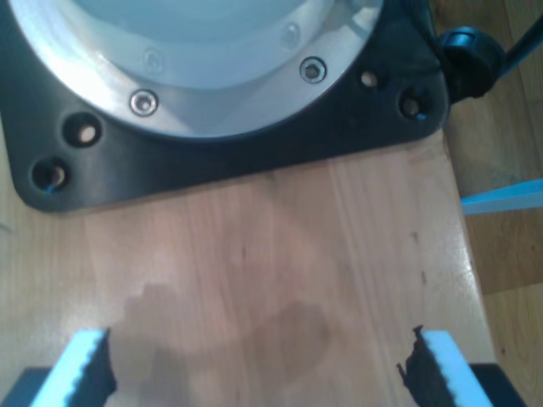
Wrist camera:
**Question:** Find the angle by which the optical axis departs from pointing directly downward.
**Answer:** 4°

